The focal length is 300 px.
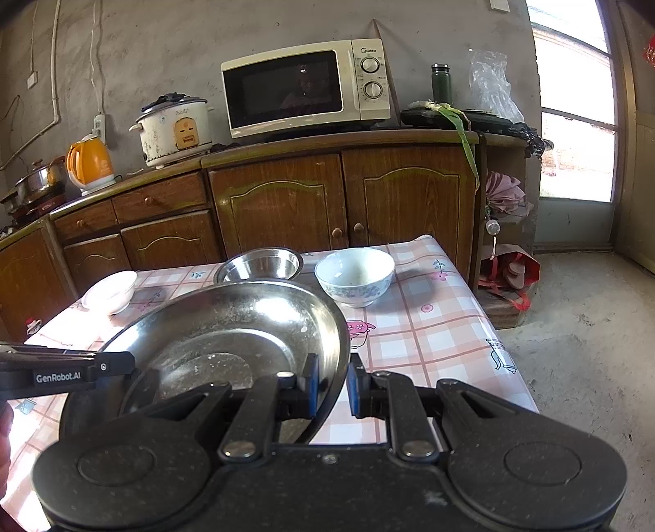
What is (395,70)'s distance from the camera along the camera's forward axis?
99.4 cm

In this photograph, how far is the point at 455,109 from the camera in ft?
2.228

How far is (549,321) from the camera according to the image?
1.002 metres

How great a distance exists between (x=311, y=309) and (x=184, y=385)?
0.327 ft

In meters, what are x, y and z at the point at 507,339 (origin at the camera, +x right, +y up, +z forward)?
(0.654, -0.190, 0.968)

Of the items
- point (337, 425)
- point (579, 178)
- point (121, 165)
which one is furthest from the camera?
point (579, 178)

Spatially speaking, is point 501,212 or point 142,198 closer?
point 142,198

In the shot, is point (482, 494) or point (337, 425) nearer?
point (482, 494)

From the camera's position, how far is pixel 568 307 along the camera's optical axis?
3.432 ft

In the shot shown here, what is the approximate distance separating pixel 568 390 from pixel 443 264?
0.689 metres

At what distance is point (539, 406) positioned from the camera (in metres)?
0.705

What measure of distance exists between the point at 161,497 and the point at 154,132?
3.724 feet

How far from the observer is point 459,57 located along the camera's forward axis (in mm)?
929

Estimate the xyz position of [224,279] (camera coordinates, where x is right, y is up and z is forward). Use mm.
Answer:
(-199, 16, 566)

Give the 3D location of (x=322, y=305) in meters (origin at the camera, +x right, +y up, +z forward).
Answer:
(-0.004, -0.011, 0.183)

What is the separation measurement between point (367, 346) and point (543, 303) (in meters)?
1.129

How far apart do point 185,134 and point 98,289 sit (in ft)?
1.990

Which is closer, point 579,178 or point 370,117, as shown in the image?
point 370,117

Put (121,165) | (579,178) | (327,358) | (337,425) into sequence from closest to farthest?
(327,358)
(337,425)
(121,165)
(579,178)

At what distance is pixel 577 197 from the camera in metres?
1.372

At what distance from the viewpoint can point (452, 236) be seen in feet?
2.760

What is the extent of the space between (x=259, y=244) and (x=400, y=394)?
0.843 meters

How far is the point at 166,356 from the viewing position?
0.658 feet
